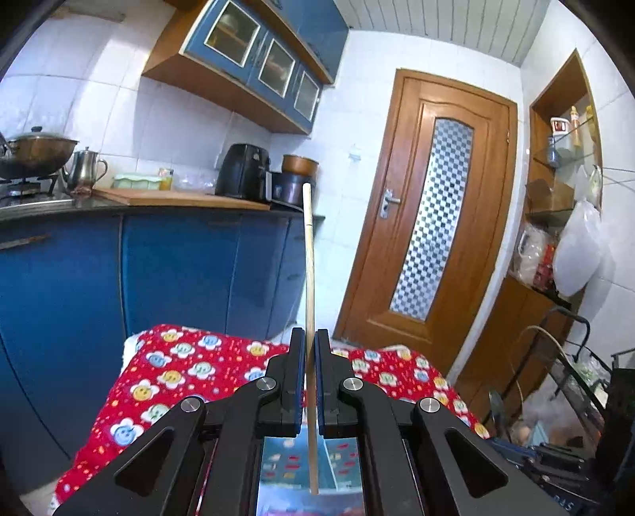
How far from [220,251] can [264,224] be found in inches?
10.18

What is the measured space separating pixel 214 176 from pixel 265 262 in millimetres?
617

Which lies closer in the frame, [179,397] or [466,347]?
[179,397]

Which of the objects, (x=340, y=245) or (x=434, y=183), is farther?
(x=340, y=245)

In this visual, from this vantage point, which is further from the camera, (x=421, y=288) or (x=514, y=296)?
(x=421, y=288)

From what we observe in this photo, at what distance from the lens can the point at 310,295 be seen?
0.442ft

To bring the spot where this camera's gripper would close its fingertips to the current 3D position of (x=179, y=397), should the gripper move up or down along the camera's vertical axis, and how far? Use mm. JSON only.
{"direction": "down", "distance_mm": 131}

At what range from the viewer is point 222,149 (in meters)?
1.22

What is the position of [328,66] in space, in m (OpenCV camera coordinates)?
(0.109, -1.340, 1.181)

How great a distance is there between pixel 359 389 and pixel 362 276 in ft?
4.87

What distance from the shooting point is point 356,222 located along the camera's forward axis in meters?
1.49

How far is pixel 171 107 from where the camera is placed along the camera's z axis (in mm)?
811

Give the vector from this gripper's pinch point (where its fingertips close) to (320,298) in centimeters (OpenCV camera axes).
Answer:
(5.4, 14.7, 153.9)

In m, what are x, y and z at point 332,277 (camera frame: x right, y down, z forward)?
(0.133, 0.034, 1.612)

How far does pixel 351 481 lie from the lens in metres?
0.19

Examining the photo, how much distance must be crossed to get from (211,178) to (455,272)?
1.53m

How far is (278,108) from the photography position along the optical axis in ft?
3.53

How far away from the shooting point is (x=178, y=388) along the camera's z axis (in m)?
0.27

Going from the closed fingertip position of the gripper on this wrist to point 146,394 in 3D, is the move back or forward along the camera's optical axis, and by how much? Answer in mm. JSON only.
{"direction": "forward", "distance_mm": 105}

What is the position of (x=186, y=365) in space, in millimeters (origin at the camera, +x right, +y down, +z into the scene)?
(-194, 145, 325)

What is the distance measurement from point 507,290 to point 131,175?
6.076 feet

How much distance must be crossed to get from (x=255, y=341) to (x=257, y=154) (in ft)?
3.13

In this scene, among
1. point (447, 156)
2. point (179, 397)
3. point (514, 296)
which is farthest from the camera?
point (447, 156)

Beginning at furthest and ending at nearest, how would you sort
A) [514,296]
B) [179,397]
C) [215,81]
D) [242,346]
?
[514,296], [215,81], [242,346], [179,397]

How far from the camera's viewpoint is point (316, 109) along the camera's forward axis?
1410 mm

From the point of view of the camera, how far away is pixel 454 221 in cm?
126.5

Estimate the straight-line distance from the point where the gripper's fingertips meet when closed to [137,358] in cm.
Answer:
32.7
